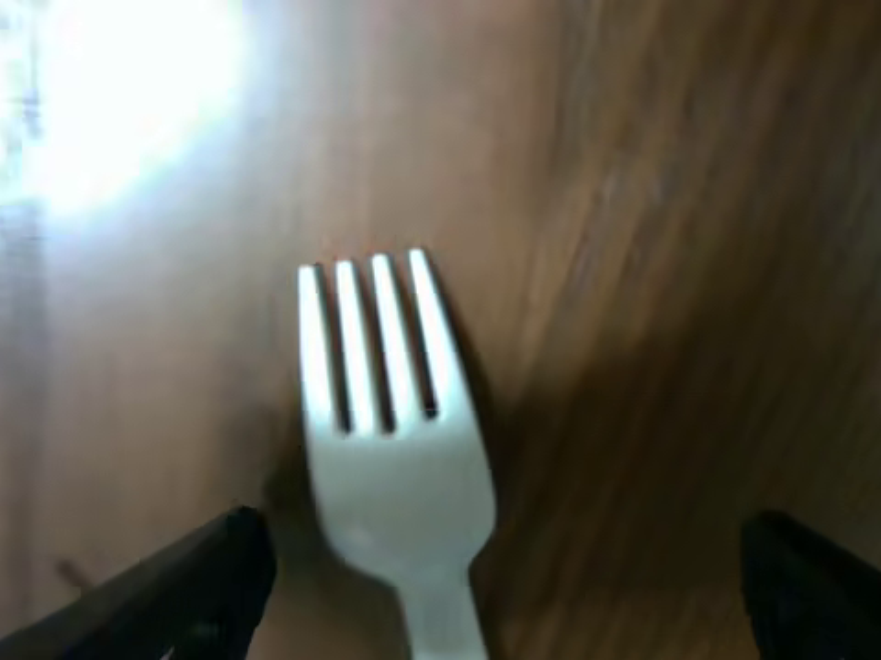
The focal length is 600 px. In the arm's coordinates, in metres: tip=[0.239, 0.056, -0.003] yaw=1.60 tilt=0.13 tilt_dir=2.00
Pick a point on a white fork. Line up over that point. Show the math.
White fork: pixel (393, 466)
Going straight down, the gripper lands at: (487, 526)
Error right in the image ≈ -0.015 m
Error up in the image ≈ 0.012 m
Image right, in the arm's axes = (cos(yaw), sin(yaw)) = (cos(1.60), sin(1.60)) = (-0.029, 1.000)
Image up, in the arm's axes = (-sin(yaw), cos(yaw)) = (-1.000, -0.029)
Move = error right * image right + error up * image up = -0.015 * (-0.029, 1.000) + 0.012 * (-1.000, -0.029) = (-0.012, -0.015) m
Goal = tip + move = (0.239, 0.056) + (-0.012, -0.015) = (0.227, 0.041) m
Distance to move = sqrt((-0.012)^2 + (-0.015)^2) = 0.019 m
Lined up before the move (within 0.02 m)? 0.019 < 0.02, so yes
